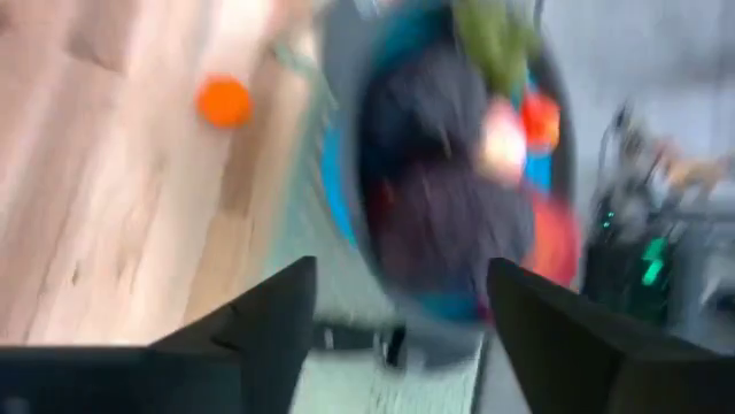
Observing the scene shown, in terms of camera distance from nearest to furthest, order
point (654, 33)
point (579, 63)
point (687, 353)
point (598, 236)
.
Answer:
point (687, 353) < point (579, 63) < point (598, 236) < point (654, 33)

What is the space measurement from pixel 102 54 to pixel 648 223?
3526 millimetres

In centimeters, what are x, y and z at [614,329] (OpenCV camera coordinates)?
(4.3, 2.1, 6.4)

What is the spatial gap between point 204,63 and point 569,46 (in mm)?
2654

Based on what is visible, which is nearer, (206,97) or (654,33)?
(206,97)

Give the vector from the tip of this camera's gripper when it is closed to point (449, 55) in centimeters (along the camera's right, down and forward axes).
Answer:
(3.1, -9.8, 8.3)

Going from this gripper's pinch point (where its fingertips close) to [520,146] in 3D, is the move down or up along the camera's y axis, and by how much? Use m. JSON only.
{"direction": "up", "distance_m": 0.059}

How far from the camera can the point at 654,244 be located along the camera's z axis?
2.733 metres

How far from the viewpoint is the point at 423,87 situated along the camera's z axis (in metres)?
0.183

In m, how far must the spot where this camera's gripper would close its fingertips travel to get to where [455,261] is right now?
0.076

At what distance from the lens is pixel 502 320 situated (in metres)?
0.096

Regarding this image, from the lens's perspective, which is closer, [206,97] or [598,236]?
[206,97]

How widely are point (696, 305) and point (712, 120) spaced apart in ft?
6.423

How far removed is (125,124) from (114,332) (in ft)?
0.533

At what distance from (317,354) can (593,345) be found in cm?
36.6

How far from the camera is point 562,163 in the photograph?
27.3 cm

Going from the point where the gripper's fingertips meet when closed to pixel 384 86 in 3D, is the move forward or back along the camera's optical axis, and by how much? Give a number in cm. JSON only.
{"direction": "forward", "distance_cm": 7.1}

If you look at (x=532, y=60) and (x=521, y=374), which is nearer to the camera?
(x=521, y=374)

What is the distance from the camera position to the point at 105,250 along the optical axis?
0.283m

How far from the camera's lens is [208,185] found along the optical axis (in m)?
0.328

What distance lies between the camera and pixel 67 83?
0.886 ft

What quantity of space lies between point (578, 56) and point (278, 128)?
2701 mm

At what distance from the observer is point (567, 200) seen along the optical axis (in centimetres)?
26.7

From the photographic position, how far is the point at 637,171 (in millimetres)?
3072

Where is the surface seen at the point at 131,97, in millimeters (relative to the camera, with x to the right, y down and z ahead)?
(-188, -89, 294)

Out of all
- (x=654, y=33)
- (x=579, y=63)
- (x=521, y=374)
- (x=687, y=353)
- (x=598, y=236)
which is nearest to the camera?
(x=687, y=353)

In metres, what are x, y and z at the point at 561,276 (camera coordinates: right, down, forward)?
(0.098, 0.034, 0.189)
